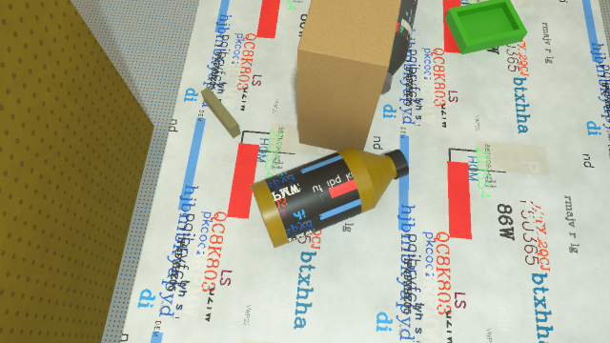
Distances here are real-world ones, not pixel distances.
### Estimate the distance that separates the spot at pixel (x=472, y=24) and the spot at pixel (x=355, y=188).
Roughly 30.3 cm.

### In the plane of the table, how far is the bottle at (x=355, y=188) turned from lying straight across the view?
Roughly 22°.

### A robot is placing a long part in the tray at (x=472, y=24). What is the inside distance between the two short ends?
Roughly 6.8 cm.

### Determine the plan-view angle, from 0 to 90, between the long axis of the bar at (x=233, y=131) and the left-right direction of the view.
Roughly 52°.

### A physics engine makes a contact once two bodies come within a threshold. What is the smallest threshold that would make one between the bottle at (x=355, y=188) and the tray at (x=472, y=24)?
Roughly 18.2 cm.

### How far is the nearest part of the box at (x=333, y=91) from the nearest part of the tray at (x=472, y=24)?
Roughly 13.6 cm.

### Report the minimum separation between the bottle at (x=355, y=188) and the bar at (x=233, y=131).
Roughly 7.8 cm.

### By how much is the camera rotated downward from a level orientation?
Roughly 68°.

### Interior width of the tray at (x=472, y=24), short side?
Roughly 4.5 cm.

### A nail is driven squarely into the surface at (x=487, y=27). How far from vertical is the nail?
Roughly 0°.

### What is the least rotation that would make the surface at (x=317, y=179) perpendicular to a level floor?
Roughly 83°.

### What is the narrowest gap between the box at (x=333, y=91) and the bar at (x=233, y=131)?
Roughly 7.0 cm.

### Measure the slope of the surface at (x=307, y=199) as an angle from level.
Roughly 18°.

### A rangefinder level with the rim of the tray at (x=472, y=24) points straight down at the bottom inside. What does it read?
Roughly 1.1 cm.

